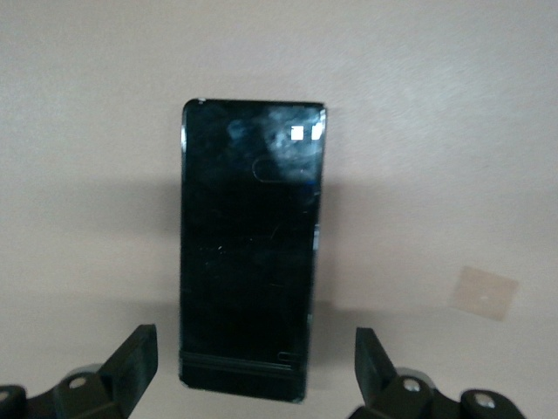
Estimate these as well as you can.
Prompt: How far should the jaws open to grab the phone? Measure in millimetres. Leave out the unit.
Response: 63

Prompt: The phone: how long? Measure in millimetres. Leave out the unit.
Response: 141

Prompt: What's the camera's distance to the phone? Measure in millimetres. Leave out the unit.
Response: 151

